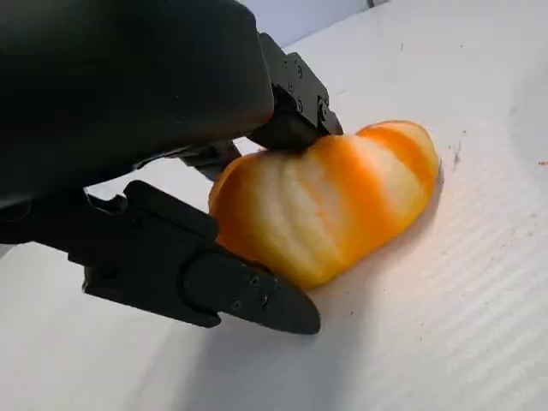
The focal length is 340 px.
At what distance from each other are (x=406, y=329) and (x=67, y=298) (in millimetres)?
265

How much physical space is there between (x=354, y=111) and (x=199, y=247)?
19.7 cm

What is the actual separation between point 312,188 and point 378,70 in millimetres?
204

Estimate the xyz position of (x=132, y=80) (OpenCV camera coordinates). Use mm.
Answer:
(-26, -22, 59)

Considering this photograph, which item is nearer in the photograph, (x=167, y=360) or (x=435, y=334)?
(x=435, y=334)

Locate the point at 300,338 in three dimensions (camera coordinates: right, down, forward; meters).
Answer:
(0.009, 0.053, 0.136)

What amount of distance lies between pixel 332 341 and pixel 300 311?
0.069 ft

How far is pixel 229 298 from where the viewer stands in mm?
98

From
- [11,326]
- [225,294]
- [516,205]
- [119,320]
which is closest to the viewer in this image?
[225,294]

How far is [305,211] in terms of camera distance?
13.2cm

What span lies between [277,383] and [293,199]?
0.070 meters

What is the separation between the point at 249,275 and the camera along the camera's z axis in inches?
3.99

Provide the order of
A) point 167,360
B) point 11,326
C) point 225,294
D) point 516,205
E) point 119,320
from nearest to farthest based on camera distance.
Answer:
point 225,294 < point 516,205 < point 167,360 < point 119,320 < point 11,326

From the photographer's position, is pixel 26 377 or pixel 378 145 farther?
pixel 26 377

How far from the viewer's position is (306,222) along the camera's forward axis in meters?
0.133

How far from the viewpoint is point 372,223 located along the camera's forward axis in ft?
0.450

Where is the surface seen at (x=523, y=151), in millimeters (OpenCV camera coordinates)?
(107, -24, 146)

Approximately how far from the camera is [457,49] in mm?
247

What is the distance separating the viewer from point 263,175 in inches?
5.34

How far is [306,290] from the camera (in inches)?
5.76

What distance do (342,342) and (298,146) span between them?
0.255 ft

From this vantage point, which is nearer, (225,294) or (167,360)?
(225,294)

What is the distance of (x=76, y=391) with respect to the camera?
181 millimetres
